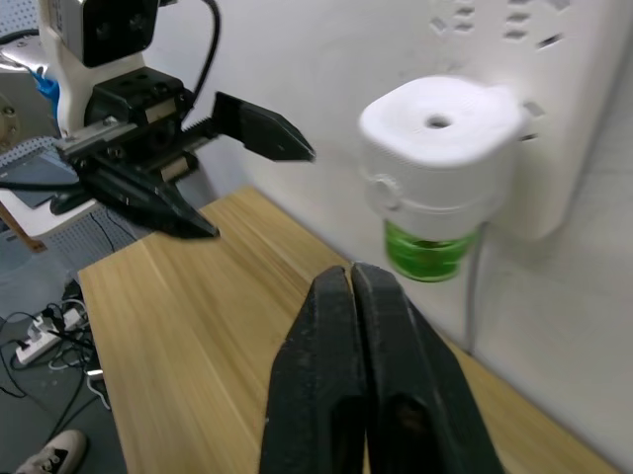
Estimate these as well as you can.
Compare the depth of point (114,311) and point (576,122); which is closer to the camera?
Point (576,122)
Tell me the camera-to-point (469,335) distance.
About 35.2 cm
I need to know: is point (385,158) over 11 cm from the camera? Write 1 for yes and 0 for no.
1
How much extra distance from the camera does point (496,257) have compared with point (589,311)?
About 4.1 cm
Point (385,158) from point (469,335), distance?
About 25.8 cm
